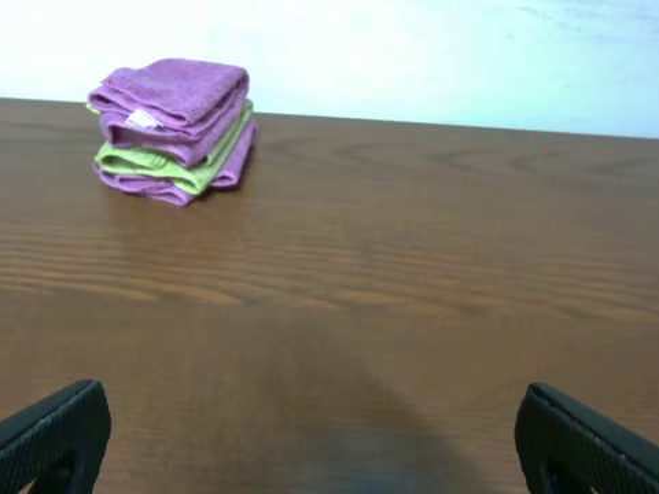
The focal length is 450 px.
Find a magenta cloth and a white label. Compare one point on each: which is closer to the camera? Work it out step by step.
Magenta cloth: pixel (191, 91), depth: about 39.8 cm
White label: pixel (139, 118), depth: about 35.7 cm
Compare the depths: 35.7 < 39.8
Closer to the camera: white label
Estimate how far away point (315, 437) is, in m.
0.249
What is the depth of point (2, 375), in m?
0.266
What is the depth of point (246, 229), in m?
0.394
